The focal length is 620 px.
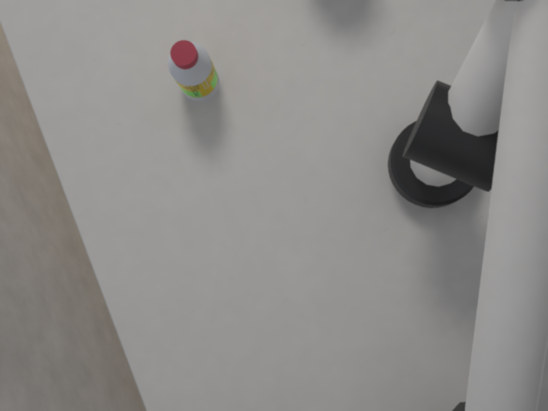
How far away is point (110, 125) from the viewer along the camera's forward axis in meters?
0.80

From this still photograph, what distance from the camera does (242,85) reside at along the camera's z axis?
79.6 cm

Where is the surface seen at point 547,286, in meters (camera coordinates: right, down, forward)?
(0.233, 0.069, 0.525)

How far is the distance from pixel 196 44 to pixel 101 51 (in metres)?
0.16

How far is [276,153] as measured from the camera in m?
0.78

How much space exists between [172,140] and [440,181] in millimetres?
339

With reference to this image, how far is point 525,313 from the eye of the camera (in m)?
0.53

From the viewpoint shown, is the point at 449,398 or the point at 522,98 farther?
the point at 449,398

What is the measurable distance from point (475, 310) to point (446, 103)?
0.955ft

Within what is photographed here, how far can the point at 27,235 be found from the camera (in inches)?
39.87

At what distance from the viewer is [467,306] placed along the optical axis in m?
0.75

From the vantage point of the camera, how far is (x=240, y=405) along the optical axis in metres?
0.75

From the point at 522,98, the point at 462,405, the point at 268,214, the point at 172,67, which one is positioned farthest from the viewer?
the point at 268,214

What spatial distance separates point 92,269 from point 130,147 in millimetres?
527

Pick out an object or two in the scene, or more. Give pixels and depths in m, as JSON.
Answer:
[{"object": "bottle", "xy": [193, 70], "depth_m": 0.712}]

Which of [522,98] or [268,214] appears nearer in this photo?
[522,98]

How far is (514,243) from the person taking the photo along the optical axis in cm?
51.7

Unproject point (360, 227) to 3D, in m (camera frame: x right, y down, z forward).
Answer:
(0.108, 0.027, 0.766)
